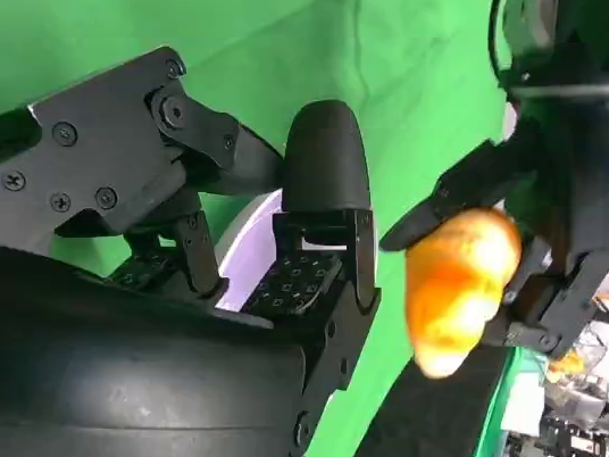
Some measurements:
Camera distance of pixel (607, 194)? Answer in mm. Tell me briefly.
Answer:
Pixel (607, 194) sits about 142 millimeters away.
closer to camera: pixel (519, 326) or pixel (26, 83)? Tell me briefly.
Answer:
It's pixel (26, 83).
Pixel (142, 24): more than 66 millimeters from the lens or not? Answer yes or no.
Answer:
Yes.
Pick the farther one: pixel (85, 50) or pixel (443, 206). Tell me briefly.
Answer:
Pixel (443, 206).
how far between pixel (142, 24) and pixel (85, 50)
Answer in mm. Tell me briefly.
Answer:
I'd say 26 millimeters.
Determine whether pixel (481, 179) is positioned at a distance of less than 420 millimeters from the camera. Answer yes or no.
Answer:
Yes.
